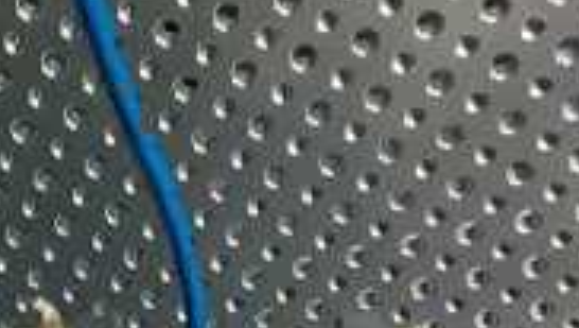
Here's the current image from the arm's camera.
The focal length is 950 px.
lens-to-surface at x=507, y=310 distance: 37 centimetres.
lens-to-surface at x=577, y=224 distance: 35 centimetres.
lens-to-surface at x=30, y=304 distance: 36 centimetres.
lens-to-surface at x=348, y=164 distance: 33 centimetres.
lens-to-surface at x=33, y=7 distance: 31 centimetres.
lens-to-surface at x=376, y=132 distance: 33 centimetres.
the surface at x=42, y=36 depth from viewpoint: 31 centimetres.
